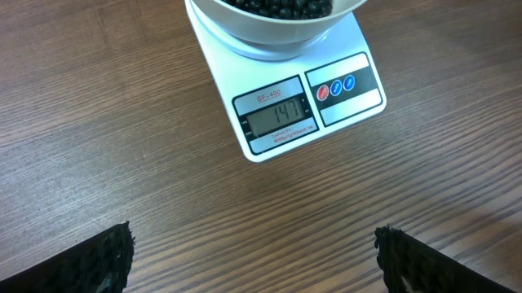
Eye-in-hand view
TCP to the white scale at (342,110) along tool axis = 6.7 in.
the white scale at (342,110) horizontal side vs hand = Right.
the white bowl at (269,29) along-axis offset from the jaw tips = 4.6 in.
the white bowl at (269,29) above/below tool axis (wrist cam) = 2.6 in up.
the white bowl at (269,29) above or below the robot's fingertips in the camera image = Above.
